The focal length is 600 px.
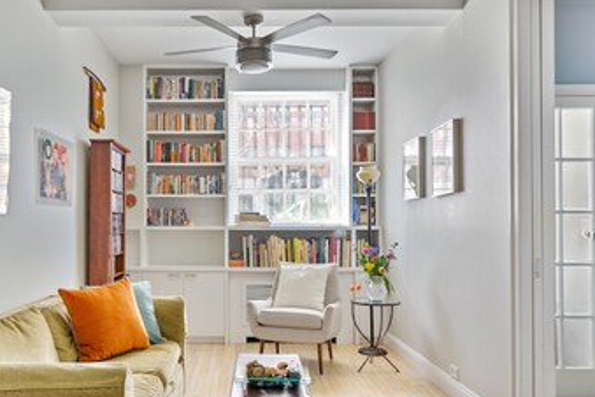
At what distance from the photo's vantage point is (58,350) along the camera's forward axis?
300cm

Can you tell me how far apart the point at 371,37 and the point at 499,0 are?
6.57 feet

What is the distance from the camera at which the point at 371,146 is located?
6455 mm

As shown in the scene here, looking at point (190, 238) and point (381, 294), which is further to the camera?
point (190, 238)

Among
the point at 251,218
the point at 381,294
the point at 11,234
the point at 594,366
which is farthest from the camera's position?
the point at 251,218

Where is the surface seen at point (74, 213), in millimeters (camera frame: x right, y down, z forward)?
(-1738, 115, 4459)

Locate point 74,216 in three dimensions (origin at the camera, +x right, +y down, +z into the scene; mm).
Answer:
(-1739, 142, 4462)

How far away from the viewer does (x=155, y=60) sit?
6.09 metres

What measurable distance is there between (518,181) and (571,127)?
1241 mm

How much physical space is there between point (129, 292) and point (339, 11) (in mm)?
2307

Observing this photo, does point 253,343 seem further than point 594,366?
Yes

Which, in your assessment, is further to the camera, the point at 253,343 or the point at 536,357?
the point at 253,343

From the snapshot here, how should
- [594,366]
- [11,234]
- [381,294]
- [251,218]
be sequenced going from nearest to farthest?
1. [11,234]
2. [594,366]
3. [381,294]
4. [251,218]

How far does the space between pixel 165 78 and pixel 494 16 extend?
11.7 feet

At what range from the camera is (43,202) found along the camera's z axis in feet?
12.1

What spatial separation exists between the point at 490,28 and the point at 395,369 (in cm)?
274

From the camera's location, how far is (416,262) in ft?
17.1

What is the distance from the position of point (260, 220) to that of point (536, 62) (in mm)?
3438

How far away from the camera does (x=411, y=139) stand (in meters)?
5.30

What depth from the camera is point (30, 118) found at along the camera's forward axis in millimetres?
3509

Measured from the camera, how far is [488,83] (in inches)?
146

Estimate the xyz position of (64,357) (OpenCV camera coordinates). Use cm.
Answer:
(-124, 84, 299)

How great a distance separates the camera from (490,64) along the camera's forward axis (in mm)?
3684
